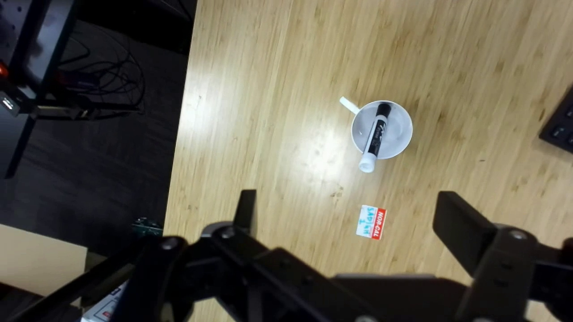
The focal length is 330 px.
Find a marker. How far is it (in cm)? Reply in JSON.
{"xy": [367, 163], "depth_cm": 38.7}
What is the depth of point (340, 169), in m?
0.504
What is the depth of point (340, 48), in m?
0.472
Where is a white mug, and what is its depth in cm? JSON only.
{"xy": [396, 137], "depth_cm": 43.7}
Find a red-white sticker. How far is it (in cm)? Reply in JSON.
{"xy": [373, 215], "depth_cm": 50.7}
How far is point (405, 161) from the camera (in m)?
0.483
